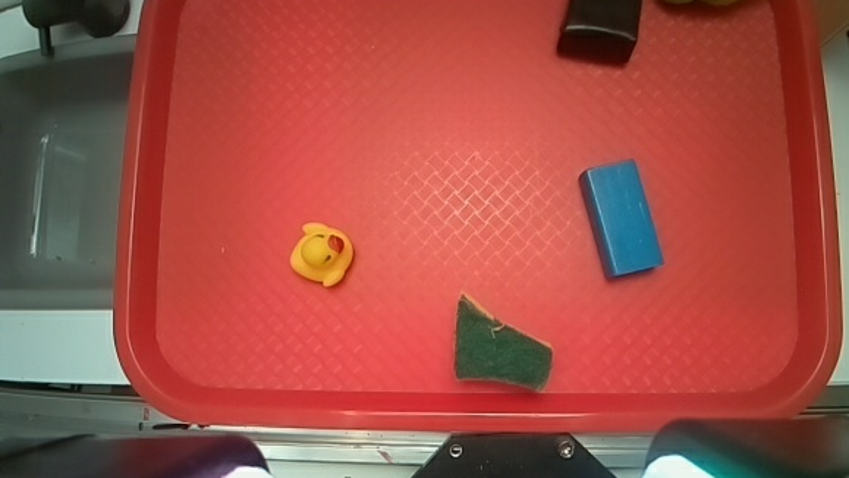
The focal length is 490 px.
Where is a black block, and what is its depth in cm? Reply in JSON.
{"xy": [603, 12], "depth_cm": 26.0}
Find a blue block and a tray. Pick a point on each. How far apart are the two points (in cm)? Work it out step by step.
Blue block: at (620, 219), depth ≈ 25.6 cm
Tray: at (147, 153), depth ≈ 27.6 cm
Offset across the image ≈ 27.3 cm
Depth offset = 27.6 - 25.6 = 2.0 cm
Distance = √(offset across the image² + depth offset²) = √(27.3² + 2.0²) = 27.4 cm
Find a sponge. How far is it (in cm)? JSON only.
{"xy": [499, 346], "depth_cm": 24.1}
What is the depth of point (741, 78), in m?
0.273
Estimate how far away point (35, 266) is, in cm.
28.7
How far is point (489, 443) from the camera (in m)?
0.255
